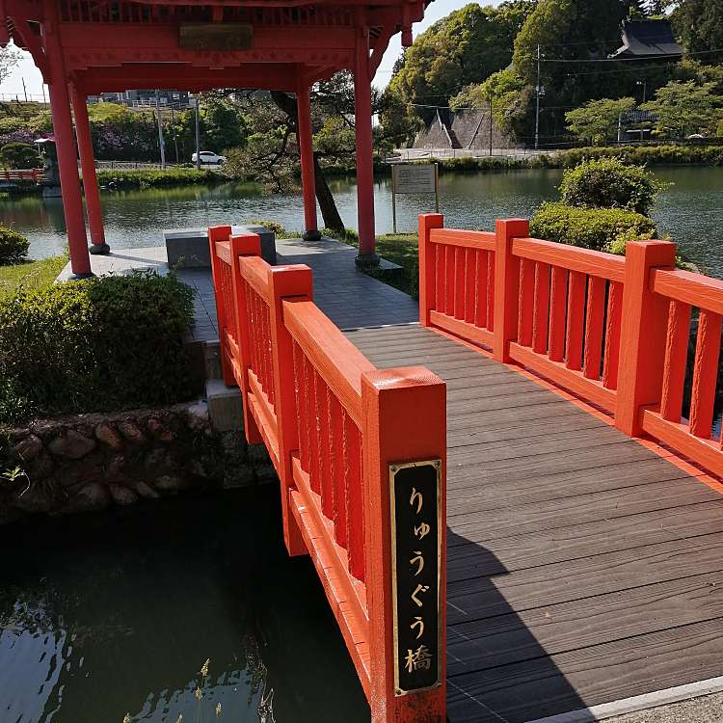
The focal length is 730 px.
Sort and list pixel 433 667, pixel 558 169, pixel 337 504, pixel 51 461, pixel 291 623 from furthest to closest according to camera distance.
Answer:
pixel 558 169 → pixel 51 461 → pixel 291 623 → pixel 337 504 → pixel 433 667

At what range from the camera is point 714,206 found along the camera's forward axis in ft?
75.2

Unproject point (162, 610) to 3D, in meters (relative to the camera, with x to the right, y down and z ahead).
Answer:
(-1.23, 1.53, 4.48)

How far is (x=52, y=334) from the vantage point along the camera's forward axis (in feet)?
17.6

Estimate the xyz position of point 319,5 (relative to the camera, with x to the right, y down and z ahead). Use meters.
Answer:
(-0.49, -4.13, 8.45)

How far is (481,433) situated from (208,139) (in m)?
54.3

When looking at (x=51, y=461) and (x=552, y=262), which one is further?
(x=51, y=461)

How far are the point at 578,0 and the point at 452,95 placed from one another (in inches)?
577

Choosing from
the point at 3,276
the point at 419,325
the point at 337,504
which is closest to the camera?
the point at 337,504

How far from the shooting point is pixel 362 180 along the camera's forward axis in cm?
939

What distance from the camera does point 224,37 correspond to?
8.12m

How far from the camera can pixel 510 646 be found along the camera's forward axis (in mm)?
2383

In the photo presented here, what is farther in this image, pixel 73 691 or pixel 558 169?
pixel 558 169

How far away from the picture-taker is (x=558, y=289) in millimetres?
4426

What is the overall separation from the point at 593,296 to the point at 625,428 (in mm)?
761

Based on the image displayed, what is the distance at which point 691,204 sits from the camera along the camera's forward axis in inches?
931

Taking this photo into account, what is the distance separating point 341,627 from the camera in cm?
243

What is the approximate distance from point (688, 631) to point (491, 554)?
2.50 ft

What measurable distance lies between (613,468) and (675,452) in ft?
1.28

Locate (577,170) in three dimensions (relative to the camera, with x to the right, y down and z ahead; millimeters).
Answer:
(3471, -3069, 11680)

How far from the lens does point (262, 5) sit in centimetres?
772

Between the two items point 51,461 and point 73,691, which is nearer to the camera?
point 73,691

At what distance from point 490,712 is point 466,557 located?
795mm
